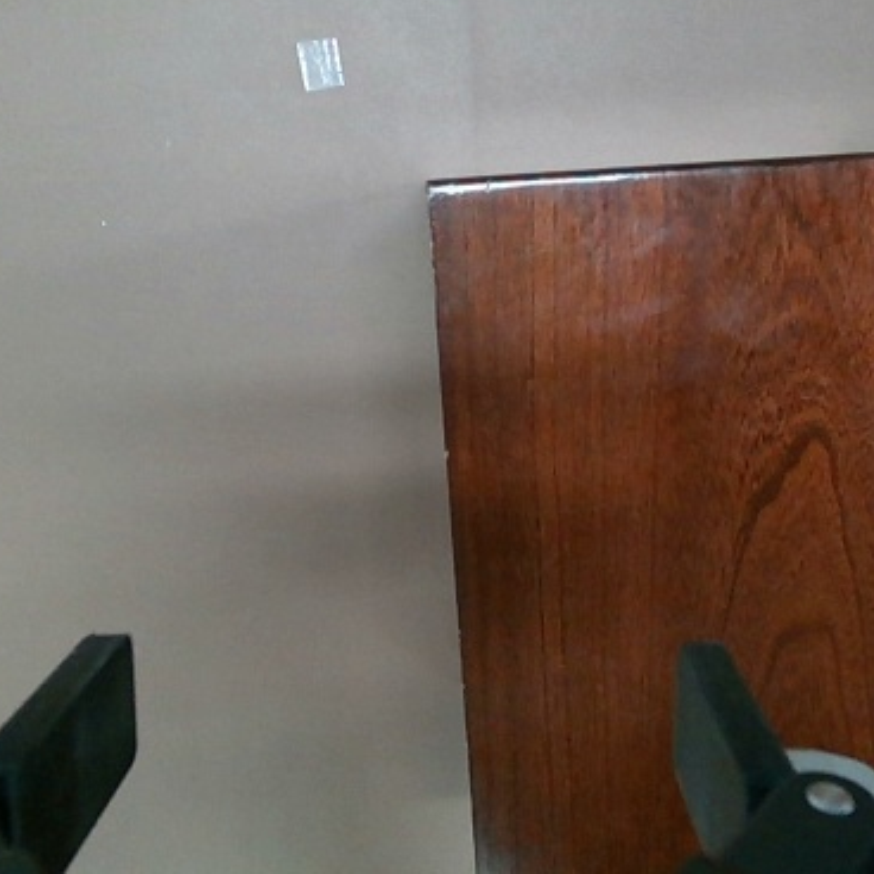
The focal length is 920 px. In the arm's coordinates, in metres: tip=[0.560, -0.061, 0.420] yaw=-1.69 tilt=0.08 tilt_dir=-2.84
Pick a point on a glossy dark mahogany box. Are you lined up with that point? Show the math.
Glossy dark mahogany box: pixel (737, 495)
Going straight down, the gripper lands at: (426, 302)
Error right in the picture ≈ 0.133 m
Error up in the picture ≈ -0.055 m
Picture right, in the arm's axes = (cos(yaw), sin(yaw)) = (cos(-1.69), sin(-1.69)) = (-0.119, -0.993)
Picture up, in the arm's axes = (-sin(yaw), cos(yaw)) = (0.993, -0.119)
Move = error right × picture right + error up × picture up = 0.133 × (-0.119, -0.993) + (-0.055) × (0.993, -0.119) = (-0.070, -0.126) m
New position = tip + move = (0.560, -0.061) + (-0.070, -0.126) = (0.490, -0.187) m
Length of the move = √((-0.070)² + (-0.126)²) = 0.144 m
Lined up (within 0.02 m)? 0.144 ≥ 0.02, so no
